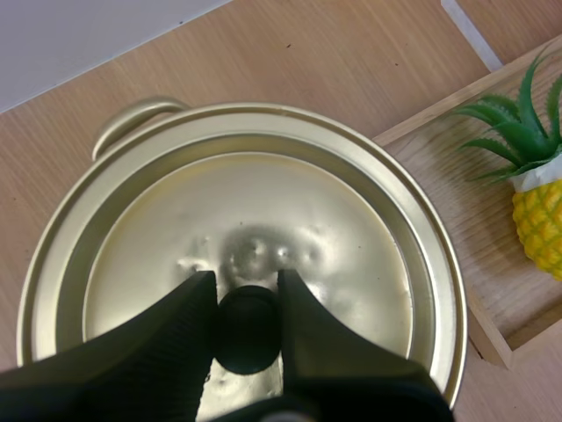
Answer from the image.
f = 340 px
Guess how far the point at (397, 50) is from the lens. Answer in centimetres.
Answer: Roughly 25.5 centimetres.
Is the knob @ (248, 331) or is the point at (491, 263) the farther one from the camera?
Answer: The point at (491, 263) is farther.
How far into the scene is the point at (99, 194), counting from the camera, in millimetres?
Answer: I'd say 139 millimetres.
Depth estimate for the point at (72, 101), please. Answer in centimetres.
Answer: I'd estimate 23.8 centimetres.
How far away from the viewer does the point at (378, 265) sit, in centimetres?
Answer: I'd say 15.2 centimetres.
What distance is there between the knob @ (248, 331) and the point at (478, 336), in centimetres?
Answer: That's roughly 16.9 centimetres.
